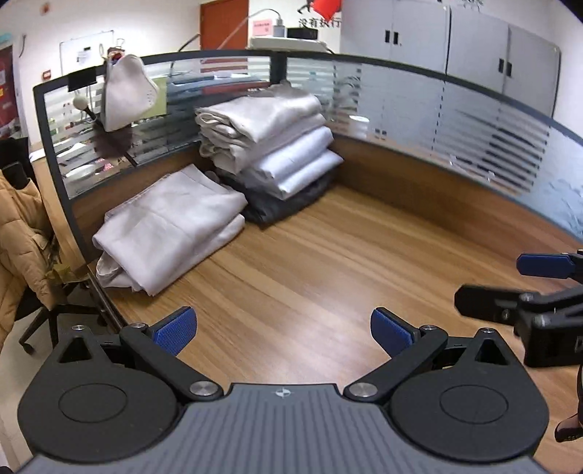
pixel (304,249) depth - 47.5 cm
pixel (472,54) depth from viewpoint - 114.0 cm
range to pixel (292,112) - 51.1 cm
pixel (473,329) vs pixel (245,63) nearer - pixel (473,329)
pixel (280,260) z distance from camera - 45.2 cm
